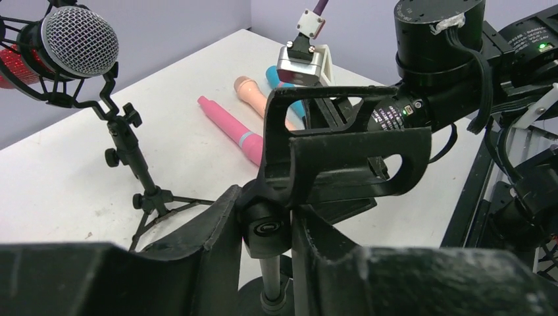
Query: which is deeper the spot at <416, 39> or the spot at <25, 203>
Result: spot at <25, 203>
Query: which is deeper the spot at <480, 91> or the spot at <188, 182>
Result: spot at <188, 182>
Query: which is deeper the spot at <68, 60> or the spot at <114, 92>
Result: spot at <114, 92>
